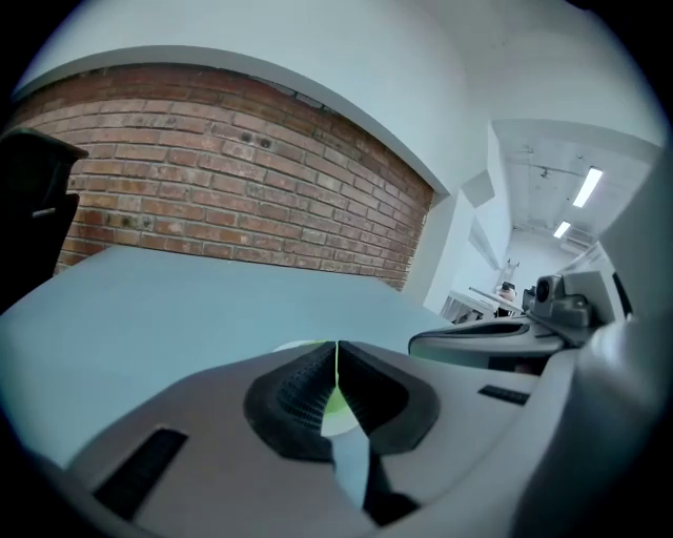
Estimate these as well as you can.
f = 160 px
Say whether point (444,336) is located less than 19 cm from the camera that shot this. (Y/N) Y
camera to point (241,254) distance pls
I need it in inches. around 20.8 in
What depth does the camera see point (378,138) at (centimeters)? around 57.8 cm
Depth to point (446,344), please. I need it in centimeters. around 8.6 cm
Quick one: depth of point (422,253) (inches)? around 39.5 in
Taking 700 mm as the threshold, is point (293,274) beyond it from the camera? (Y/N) N
